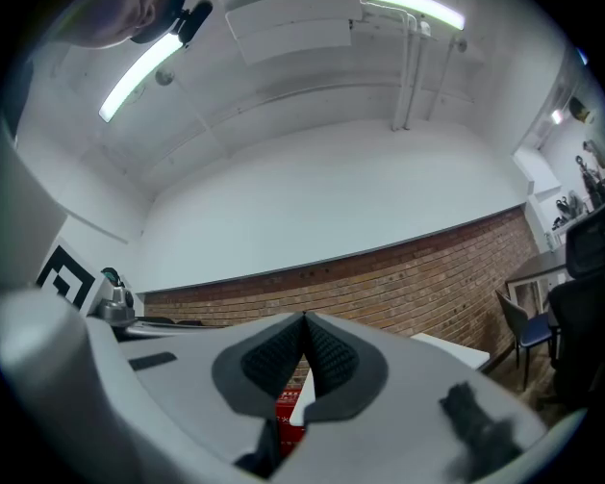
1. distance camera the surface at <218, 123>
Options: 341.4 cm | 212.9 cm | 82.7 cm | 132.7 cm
132.7 cm
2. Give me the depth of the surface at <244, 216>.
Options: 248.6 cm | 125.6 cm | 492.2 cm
125.6 cm
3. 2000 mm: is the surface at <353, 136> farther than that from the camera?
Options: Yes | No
No
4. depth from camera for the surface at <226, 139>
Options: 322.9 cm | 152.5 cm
152.5 cm
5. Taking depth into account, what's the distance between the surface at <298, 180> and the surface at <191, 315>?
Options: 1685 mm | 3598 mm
1685 mm
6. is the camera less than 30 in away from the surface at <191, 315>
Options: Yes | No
No
